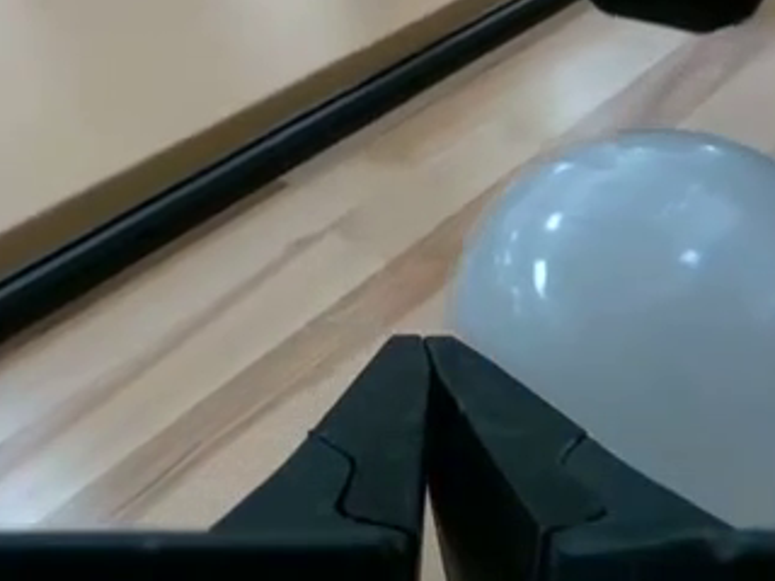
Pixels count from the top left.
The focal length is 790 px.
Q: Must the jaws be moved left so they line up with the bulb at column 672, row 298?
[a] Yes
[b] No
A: b
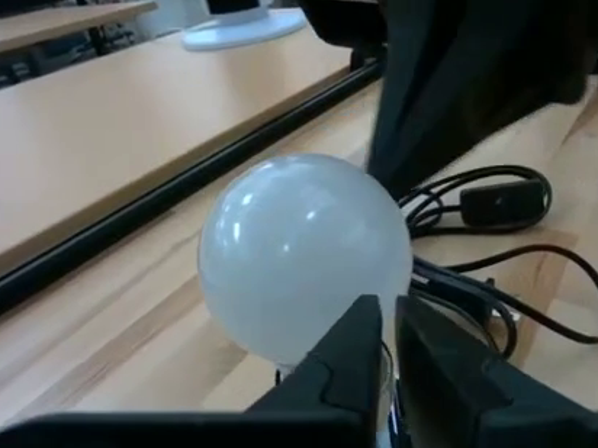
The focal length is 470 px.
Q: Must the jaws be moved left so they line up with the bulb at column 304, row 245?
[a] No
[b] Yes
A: b
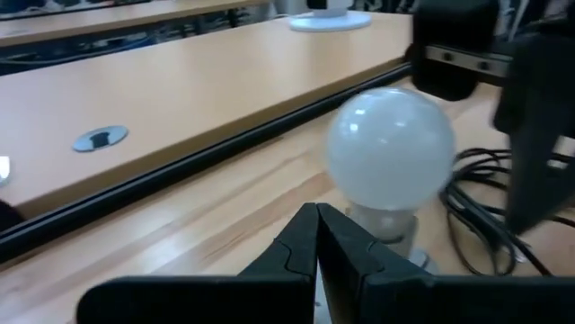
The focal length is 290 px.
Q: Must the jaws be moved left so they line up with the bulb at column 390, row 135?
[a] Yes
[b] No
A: b
